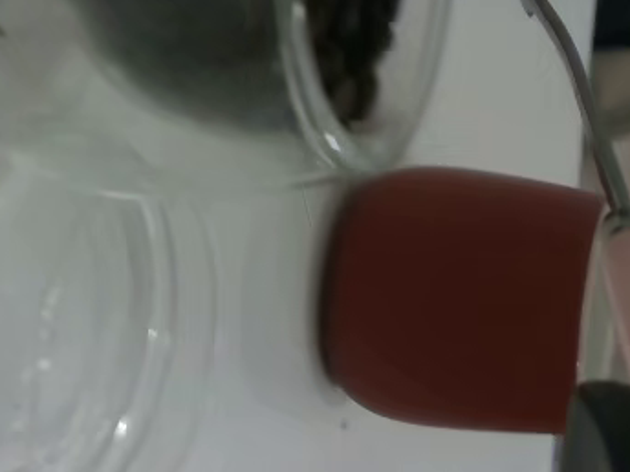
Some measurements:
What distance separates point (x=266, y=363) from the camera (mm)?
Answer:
Roughly 360mm.
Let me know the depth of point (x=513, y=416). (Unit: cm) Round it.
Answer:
Roughly 37cm.
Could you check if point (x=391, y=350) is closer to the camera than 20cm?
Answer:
no
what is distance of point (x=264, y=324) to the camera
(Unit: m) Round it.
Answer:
Roughly 0.36m from the viewpoint.
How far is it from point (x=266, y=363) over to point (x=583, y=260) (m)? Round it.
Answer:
About 0.10m.
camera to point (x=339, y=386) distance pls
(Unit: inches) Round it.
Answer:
Roughly 16in.
